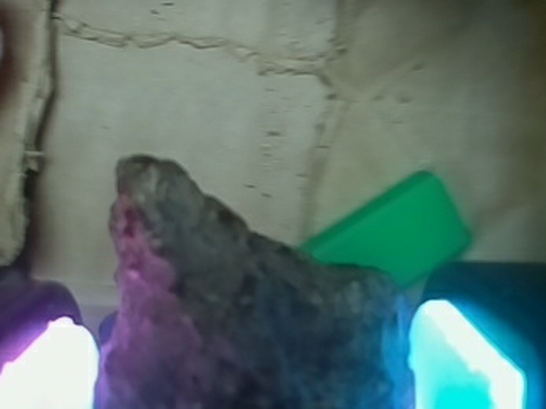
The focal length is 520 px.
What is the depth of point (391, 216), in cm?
19.8
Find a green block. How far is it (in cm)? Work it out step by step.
Position in the image: (406, 232)
Endpoints: (366, 205), (415, 282)
Apparent size = √((415 - 366)² + (282 - 205)²) = 91 px
Physical size ≈ 3.5 cm
Distance = focal length · physical size / apparent size = 520 · 3.5 / 91 = 20.0 cm
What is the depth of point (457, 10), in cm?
20.1
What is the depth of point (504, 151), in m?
0.206
